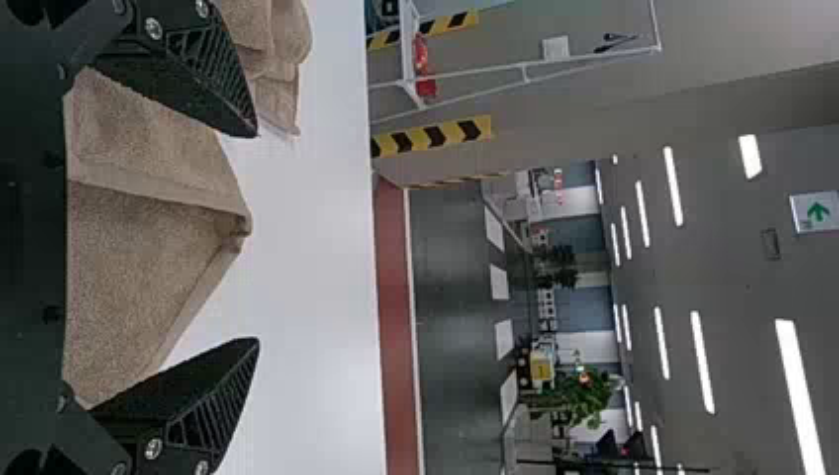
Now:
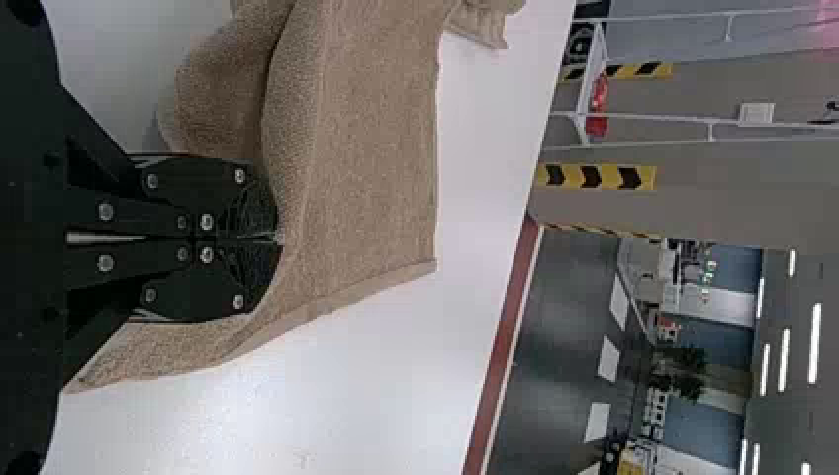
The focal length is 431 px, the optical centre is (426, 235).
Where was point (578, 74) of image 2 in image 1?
[396, 37]
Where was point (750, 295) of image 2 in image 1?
[592, 187]
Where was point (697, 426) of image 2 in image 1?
[580, 307]
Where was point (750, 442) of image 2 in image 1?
[619, 304]
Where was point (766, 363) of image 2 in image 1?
[615, 238]
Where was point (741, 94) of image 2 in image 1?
[539, 33]
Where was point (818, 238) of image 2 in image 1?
[624, 142]
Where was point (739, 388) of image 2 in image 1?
[601, 266]
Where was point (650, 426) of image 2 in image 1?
[546, 321]
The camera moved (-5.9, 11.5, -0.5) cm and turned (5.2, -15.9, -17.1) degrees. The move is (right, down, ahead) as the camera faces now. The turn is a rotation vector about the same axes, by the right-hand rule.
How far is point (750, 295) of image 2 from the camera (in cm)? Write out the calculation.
Match in image 1: (592, 187)
Lens distortion: small
Corrected for the turn = (592, 187) rotated by (-5.2, 15.9, 17.1) degrees = (751, 300)
Parallax in y = 300 - 295 = 5 px, too small to triangulate
Estimated depth ≈ 1170.4 cm
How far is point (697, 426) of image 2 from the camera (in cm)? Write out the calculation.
Match in image 1: (580, 307)
Lens distortion: small
Corrected for the turn = (580, 307) rotated by (-5.2, 15.9, 17.1) degrees = (697, 432)
Parallax in y = 432 - 426 = 6 px, too small to triangulate
Estimated depth ≈ 1162.3 cm
